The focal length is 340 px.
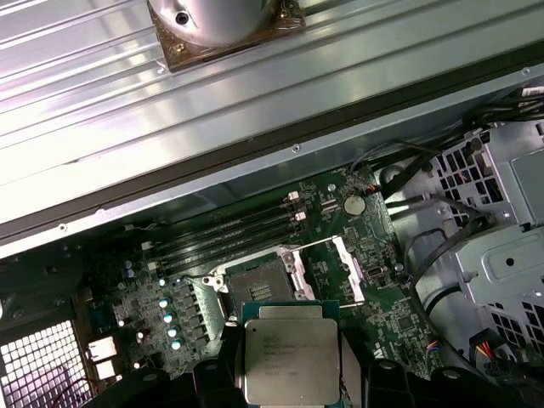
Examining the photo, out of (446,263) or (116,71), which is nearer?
(446,263)

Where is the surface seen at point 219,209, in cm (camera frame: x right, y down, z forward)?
(-5.2, 0.1, 33.2)

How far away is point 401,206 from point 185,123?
0.810 feet

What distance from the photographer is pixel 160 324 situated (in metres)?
0.325

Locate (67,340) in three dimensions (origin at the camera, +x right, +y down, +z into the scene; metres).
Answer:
(-0.172, 0.111, 0.280)

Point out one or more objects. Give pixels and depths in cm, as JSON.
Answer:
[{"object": "cpu cover", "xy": [331, 266], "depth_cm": 32.7}]

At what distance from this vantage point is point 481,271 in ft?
0.800

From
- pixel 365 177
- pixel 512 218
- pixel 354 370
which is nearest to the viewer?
pixel 354 370

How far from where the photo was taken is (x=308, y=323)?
0.486 feet

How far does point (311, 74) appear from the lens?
36.9 centimetres

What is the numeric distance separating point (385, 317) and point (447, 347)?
2.34 inches

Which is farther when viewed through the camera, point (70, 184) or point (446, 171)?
point (70, 184)

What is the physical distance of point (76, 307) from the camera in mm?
300

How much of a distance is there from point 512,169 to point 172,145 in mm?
315

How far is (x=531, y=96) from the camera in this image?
0.769 ft

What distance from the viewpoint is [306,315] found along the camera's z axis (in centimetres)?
15.2

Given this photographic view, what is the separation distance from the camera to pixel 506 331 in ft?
1.013

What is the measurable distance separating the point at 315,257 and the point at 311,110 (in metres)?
0.159
